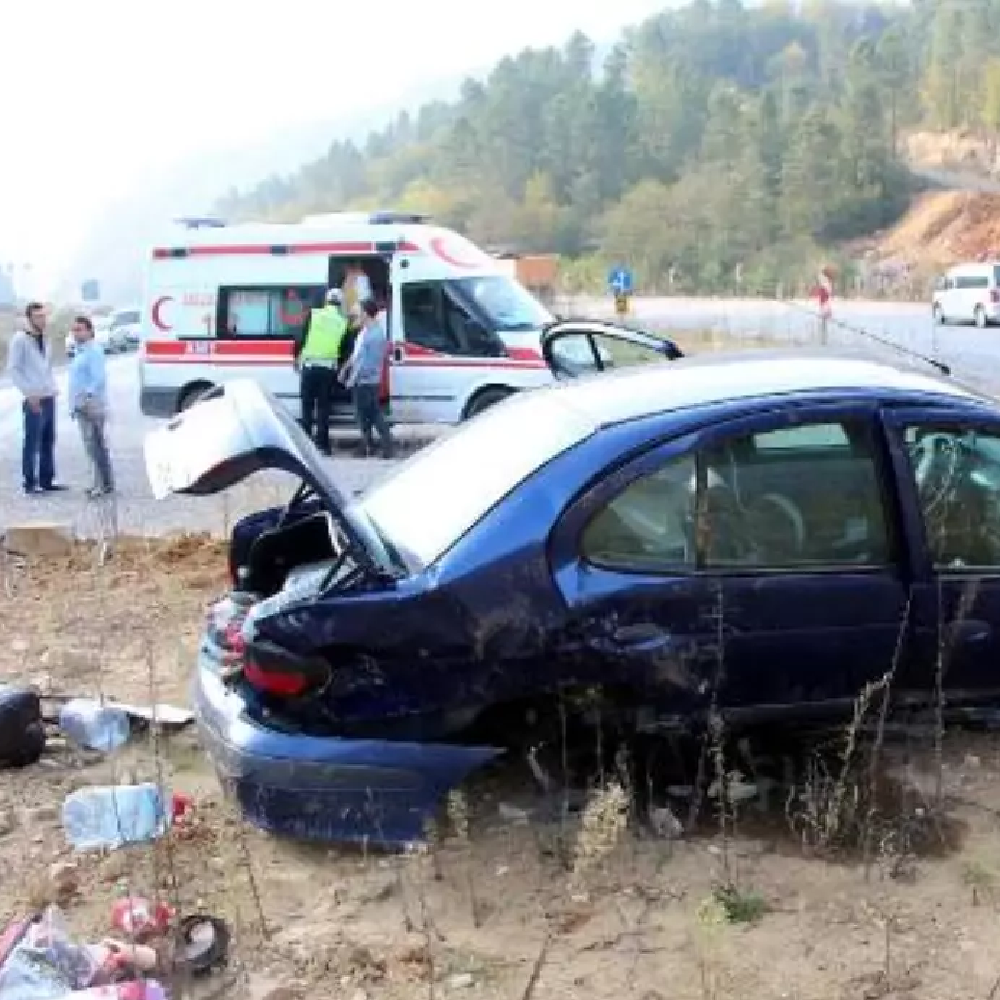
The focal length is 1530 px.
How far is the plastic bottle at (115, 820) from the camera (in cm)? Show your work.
Edge pixels: (61, 820), (171, 813)
Physical size ≈ 33.0 cm
Size in pixels = √((171 − 61)² + (820 − 813)²) = 110 px
Depth = focal length × physical size ÷ size in pixels = 1530 × 33.0 ÷ 110 = 459.0 cm
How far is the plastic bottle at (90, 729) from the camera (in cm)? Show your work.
Edge pixels: (58, 725), (131, 725)
Physical size ≈ 25.8 cm
Size in pixels = 131 − 58 = 73 px
Depth = focal length × physical size ÷ size in pixels = 1530 × 25.8 ÷ 73 = 540.7 cm
